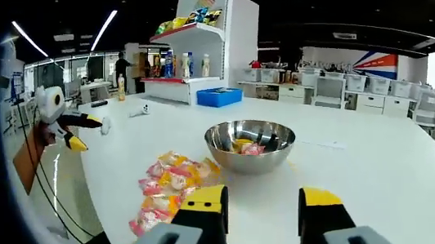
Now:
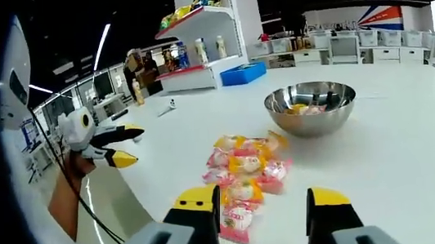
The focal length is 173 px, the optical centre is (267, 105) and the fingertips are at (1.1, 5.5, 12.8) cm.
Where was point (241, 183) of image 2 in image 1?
[163, 196]
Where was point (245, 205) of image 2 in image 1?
[155, 213]
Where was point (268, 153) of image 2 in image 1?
[197, 178]
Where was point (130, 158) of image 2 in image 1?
[82, 146]
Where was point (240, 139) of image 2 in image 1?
[180, 159]
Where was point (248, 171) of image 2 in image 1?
[174, 188]
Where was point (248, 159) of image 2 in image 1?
[177, 178]
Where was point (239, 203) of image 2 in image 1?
[151, 210]
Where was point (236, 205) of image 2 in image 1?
[149, 211]
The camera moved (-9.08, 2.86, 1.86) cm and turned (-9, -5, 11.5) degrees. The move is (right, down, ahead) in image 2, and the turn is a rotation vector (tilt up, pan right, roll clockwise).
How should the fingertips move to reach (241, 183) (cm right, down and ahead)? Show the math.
Match in image 1: (163, 196)
Lens distortion: too large to triangulate
Depth by eye ≈ 25.4 cm
Right of the camera ≈ -4.1 cm
Down from the camera ≈ 12.5 cm
From the fingertips = (right, down, depth) - fingertips = (-4.1, 12.5, 25.4) - (1.1, 5.5, 12.8) = (-5.2, 7.0, 12.6) cm
Between the fingers? no
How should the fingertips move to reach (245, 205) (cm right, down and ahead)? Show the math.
Match in image 1: (155, 213)
Lens distortion: too large to triangulate
Depth by eye ≈ 20.5 cm
Right of the camera ≈ -3.0 cm
Down from the camera ≈ 13.6 cm
From the fingertips = (right, down, depth) - fingertips = (-3.0, 13.6, 20.5) - (1.1, 5.5, 12.8) = (-4.1, 8.1, 7.7) cm
Between the fingers? no
